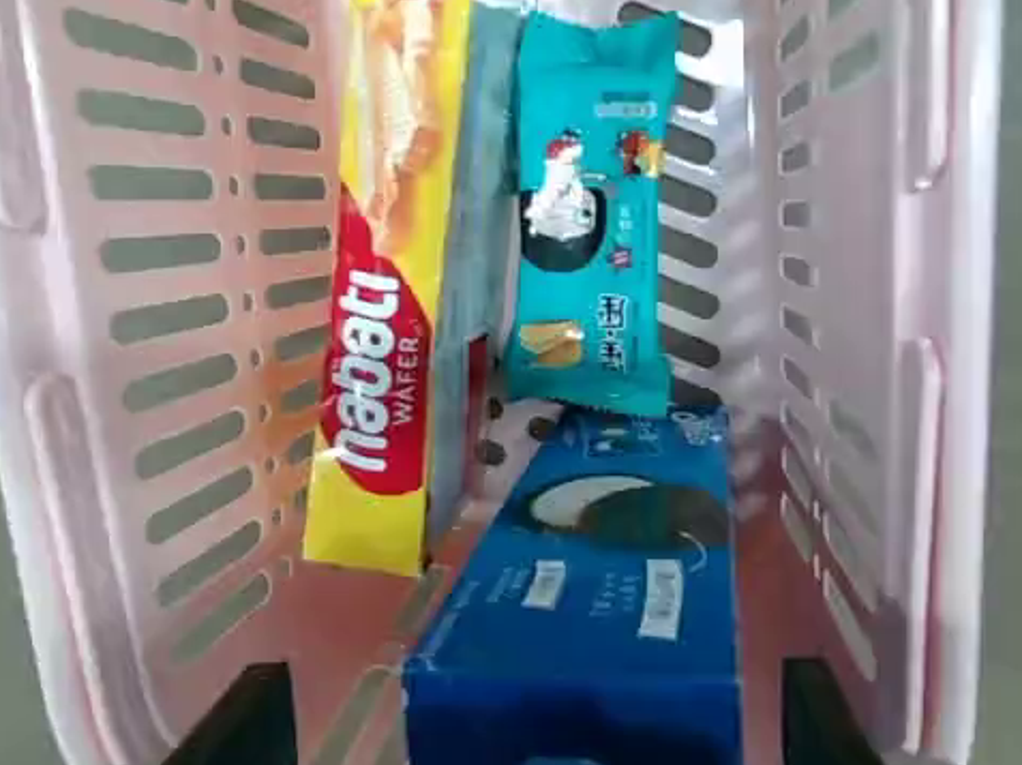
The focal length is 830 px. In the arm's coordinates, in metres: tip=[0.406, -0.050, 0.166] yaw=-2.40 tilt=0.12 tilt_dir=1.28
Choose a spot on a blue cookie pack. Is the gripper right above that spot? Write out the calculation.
Blue cookie pack: at (590, 652)
Where the gripper would land: (546, 665)
Gap right in the picture ≈ 0.010 m
Gap up in the picture ≈ 0.007 m
Picture right, in the arm's axes = (cos(yaw), sin(yaw)) = (cos(-2.40), sin(-2.40)) = (-0.737, -0.675)
Picture up, in the arm's axes = (-sin(yaw), cos(yaw)) = (0.675, -0.737)
Move = gap right × picture right + gap up × picture up = 0.010 × (-0.737, -0.675) + 0.007 × (0.675, -0.737) = (-0.003, -0.012) m
Target = tip + move = (0.406, -0.050) + (-0.003, -0.012) = (0.403, -0.062) m
Distance to move = √((-0.003)² + (-0.012)²) = 0.012 m
Lined up (within 0.02 m)? 0.012 < 0.02, so yes
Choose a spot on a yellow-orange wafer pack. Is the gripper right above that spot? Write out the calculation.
Yellow-orange wafer pack: at (399, 286)
Where the gripper would land: (546, 665)
Gap right in the picture ≈ -0.048 m
Gap up in the picture ≈ 0.067 m
Picture right, in the arm's axes = (cos(yaw), sin(yaw)) = (cos(-2.40), sin(-2.40)) = (-0.737, -0.675)
Picture up, in the arm's axes = (-sin(yaw), cos(yaw)) = (0.675, -0.737)
Move = gap right × picture right + gap up × picture up = -0.048 × (-0.737, -0.675) + 0.067 × (0.675, -0.737) = (0.081, -0.017) m
Target = tip + move = (0.406, -0.050) + (0.081, -0.017) = (0.487, -0.067) m
Distance to move = √(0.081² + (-0.017)²) = 0.083 m
Lined up (within 0.02 m)? 0.083 ≥ 0.02, so no
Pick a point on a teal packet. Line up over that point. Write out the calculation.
Teal packet: at (590, 243)
Where the gripper would land: (546, 665)
Gap right in the picture ≈ -0.005 m (measured parallel to the ground, though from here the point appears right of the landing spot)
Gap up in the picture ≈ 0.075 m
Picture right, in the arm's axes = (cos(yaw), sin(yaw)) = (cos(-2.40), sin(-2.40)) = (-0.737, -0.675)
Picture up, in the arm's axes = (-sin(yaw), cos(yaw)) = (0.675, -0.737)
Move = gap right × picture right + gap up × picture up = -0.005 × (-0.737, -0.675) + 0.075 × (0.675, -0.737) = (0.054, -0.052) m
Target = tip + move = (0.406, -0.050) + (0.054, -0.052) = (0.460, -0.102) m
Distance to move = √(0.054² + (-0.052)²) = 0.075 m
Lined up before the move (within 0.02 m)? 0.075 ≥ 0.02, so no
